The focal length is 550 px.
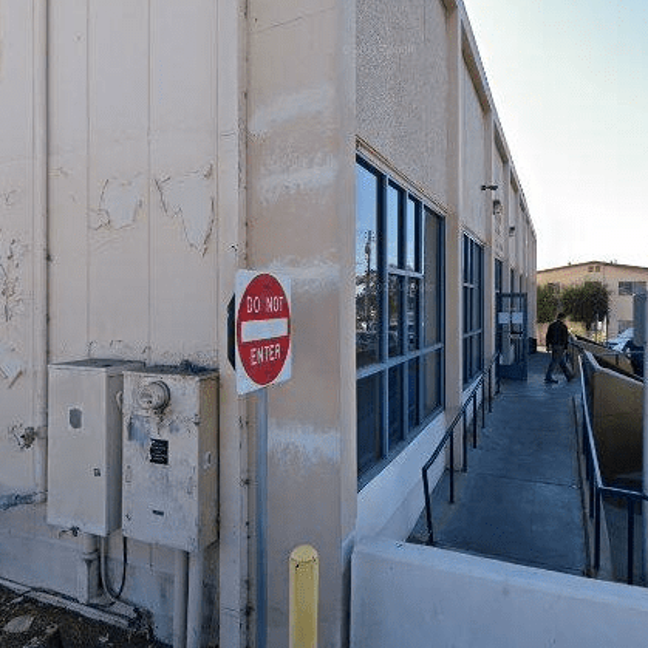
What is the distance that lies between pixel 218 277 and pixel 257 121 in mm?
1010

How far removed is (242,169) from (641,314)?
4.09m

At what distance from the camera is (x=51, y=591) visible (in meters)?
4.44

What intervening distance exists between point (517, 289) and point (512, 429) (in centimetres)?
1257

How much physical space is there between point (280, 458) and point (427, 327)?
133 inches

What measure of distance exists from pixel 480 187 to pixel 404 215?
5.31m

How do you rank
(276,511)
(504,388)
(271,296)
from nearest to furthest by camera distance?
(271,296) → (276,511) → (504,388)

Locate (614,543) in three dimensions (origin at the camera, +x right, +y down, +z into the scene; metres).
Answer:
(3.00, 2.25, 5.50)

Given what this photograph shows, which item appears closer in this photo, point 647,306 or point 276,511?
point 276,511

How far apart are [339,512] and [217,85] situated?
277 cm

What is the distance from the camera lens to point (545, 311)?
39.5m

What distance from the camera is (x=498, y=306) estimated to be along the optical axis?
14093mm

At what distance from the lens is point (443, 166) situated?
6774 millimetres

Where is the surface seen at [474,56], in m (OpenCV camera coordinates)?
(2.43, -4.31, 8.50)

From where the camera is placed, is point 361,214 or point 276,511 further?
point 361,214

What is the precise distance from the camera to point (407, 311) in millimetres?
5466

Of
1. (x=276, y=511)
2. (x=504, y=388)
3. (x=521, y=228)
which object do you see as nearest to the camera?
(x=276, y=511)

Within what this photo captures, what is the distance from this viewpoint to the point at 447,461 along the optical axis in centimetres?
672

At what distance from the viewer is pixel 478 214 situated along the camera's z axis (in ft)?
31.7

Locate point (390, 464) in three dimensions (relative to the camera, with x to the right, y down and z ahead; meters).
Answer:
(0.57, 1.17, 4.63)

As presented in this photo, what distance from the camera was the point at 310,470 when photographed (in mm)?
3341

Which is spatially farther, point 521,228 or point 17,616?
point 521,228

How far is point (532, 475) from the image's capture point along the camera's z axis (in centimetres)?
654
